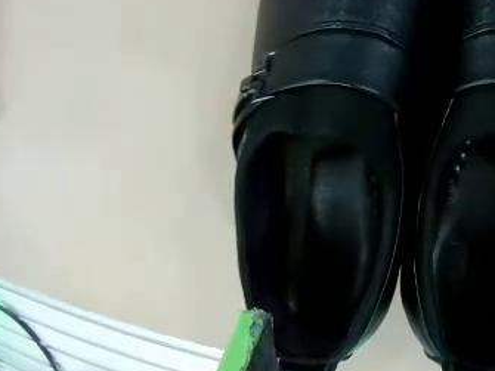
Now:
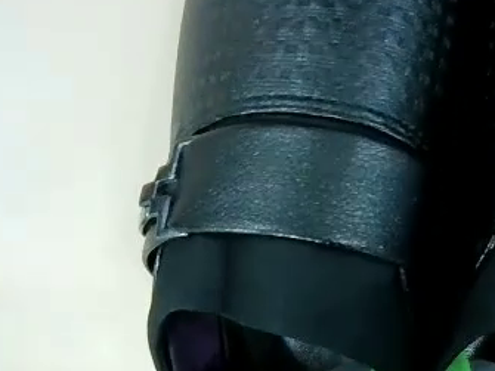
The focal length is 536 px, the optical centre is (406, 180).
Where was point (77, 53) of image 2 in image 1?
[180, 26]
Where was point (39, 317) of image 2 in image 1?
[118, 234]
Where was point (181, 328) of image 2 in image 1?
[270, 151]
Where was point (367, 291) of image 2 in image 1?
[377, 122]
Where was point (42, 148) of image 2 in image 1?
[144, 95]
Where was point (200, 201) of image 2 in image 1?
[288, 78]
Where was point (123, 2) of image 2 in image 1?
out of view
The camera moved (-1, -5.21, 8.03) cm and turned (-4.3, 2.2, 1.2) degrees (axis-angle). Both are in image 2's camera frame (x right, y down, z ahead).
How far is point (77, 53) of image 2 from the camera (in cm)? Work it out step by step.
Same point in image 1: (180, 26)
Lens distortion: too large to triangulate
Estimated depth ≈ 17.0 cm
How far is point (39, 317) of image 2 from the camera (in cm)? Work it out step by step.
Same point in image 1: (118, 234)
Lens distortion: too large to triangulate
Estimated depth ≈ 21.3 cm
